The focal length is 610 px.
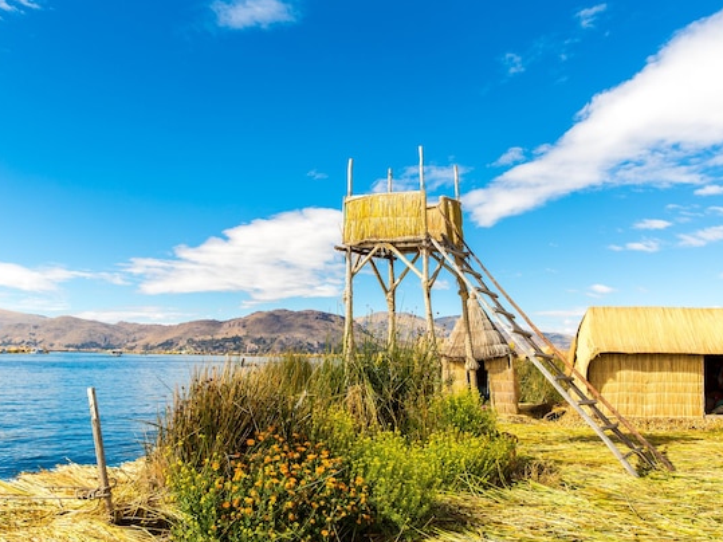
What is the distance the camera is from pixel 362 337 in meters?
11.0

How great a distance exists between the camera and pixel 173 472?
6470mm

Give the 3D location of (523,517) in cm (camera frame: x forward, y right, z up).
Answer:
(697, 184, -279)

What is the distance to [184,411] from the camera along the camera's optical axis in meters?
6.96

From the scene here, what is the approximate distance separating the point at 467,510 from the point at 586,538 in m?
1.42

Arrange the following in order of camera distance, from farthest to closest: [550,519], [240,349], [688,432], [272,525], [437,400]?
[688,432], [437,400], [240,349], [550,519], [272,525]

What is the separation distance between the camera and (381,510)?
246 inches

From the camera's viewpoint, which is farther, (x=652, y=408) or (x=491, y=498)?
(x=652, y=408)

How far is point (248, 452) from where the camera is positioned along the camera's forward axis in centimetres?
686

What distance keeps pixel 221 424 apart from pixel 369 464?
171 cm

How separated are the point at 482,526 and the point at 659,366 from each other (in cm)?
1249

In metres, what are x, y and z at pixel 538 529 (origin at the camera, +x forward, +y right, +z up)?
(6.58, 1.89, -2.76)

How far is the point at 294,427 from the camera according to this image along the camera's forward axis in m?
7.17

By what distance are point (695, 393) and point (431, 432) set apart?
10.9 meters

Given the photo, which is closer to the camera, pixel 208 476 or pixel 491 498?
pixel 208 476

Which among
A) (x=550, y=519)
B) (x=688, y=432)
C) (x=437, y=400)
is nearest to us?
(x=550, y=519)

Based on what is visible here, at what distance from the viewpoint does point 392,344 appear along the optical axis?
421 inches

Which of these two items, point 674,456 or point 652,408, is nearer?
point 674,456

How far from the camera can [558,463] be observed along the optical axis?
1041cm

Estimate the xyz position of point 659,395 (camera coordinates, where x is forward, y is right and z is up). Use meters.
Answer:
(16.94, 8.20, -3.42)

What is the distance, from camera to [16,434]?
81.8 feet

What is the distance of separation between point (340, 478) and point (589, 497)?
3609 millimetres

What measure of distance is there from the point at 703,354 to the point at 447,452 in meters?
12.1
